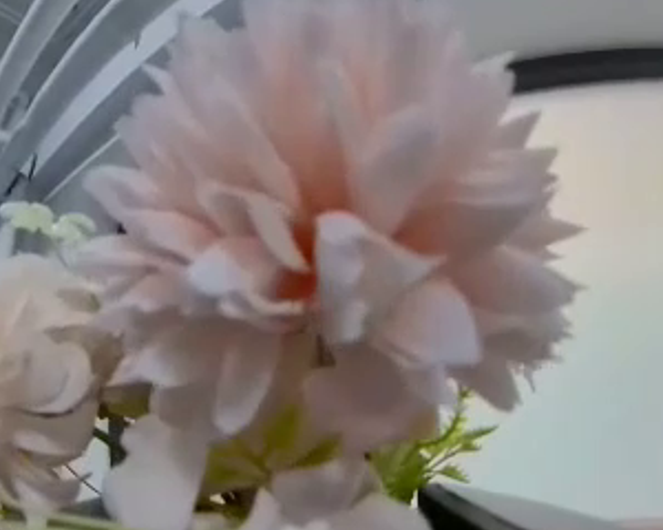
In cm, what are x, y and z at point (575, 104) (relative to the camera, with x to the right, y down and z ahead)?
(69.8, -48.0, 84.0)

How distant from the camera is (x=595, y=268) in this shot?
734 millimetres

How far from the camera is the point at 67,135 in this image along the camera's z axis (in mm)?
1391

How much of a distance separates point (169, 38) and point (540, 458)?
170.5 cm

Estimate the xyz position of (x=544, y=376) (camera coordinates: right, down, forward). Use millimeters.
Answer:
(532, 254, 727)

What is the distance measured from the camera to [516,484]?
68.2cm

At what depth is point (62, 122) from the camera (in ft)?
4.39

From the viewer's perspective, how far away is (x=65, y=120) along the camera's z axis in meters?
1.33

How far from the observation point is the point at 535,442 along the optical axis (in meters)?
0.69

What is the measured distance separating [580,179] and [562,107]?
0.24m

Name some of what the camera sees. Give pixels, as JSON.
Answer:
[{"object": "pink blooms", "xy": [317, 252]}]

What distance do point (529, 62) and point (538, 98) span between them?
0.10 m

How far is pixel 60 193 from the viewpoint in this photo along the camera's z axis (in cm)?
162.6

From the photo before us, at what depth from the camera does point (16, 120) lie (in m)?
1.42

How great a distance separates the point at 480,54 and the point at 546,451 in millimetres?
1064
